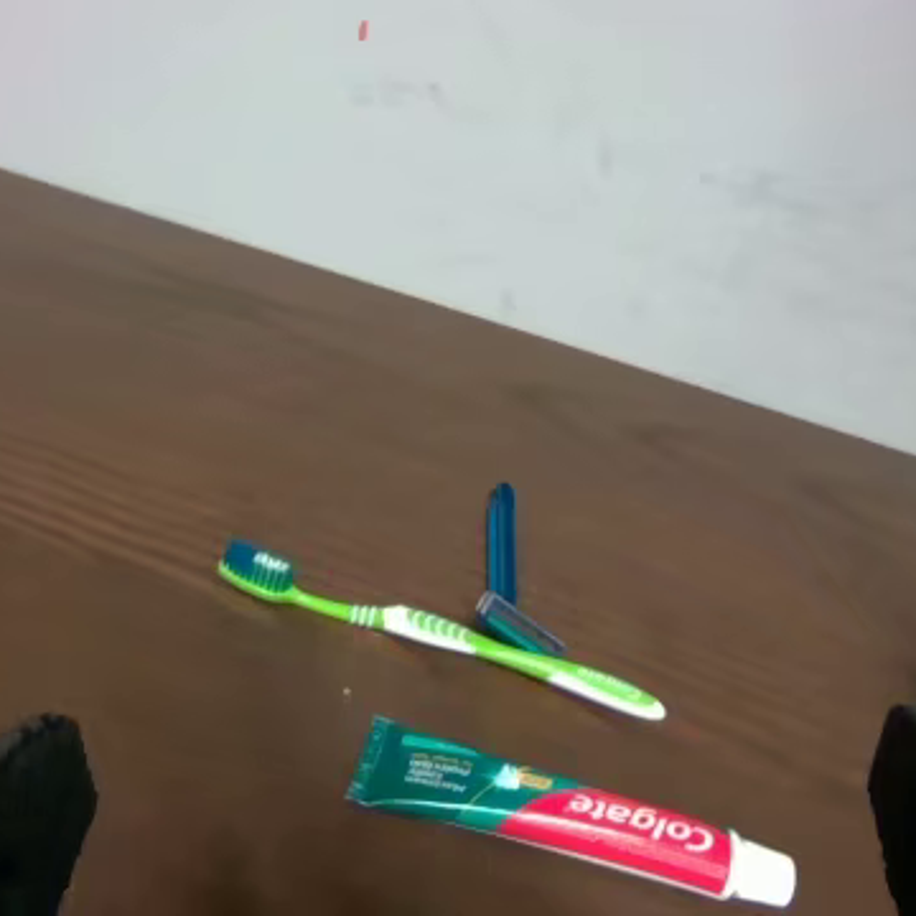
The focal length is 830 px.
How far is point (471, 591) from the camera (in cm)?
36.4
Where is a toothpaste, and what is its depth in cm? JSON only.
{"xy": [423, 777], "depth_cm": 26.8}
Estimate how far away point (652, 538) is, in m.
0.43
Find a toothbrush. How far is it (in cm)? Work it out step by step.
Location: (255, 571)
Opposite edges: (224, 559), (661, 719)
Span in pixels = √((661 - 224)² + (719 - 559)²) = 465 px
True span ≈ 18.5 cm
Depth = focal length × true span / span in pixels = 830 × 18.5 / 465 = 33.0 cm
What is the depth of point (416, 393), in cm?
49.9
